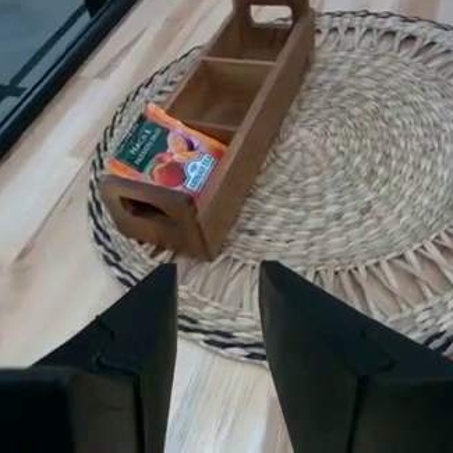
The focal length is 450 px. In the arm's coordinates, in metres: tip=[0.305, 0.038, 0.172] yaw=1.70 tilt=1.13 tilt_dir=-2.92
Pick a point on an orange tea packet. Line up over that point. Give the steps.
Orange tea packet: pixel (169, 155)
Where the gripper would land: below the image
Error right in the image ~ -0.039 m
Error up in the image ~ 0.182 m
Image right, in the arm's axes = (cos(yaw), sin(yaw)) = (cos(1.70), sin(1.70)) = (-0.129, 0.992)
Image up, in the arm's axes = (-sin(yaw), cos(yaw)) = (-0.992, -0.129)
Move = error right * image right + error up * image up = -0.039 * (-0.129, 0.992) + 0.182 * (-0.992, -0.129) = (-0.176, -0.062) m
Target = tip + move = (0.305, 0.038) + (-0.176, -0.062) = (0.129, -0.024) m
Distance to move = sqrt((-0.176)**2 + (-0.062)**2) = 0.187 m
Already lined up (within 0.02 m)? 0.187 >= 0.02, so no
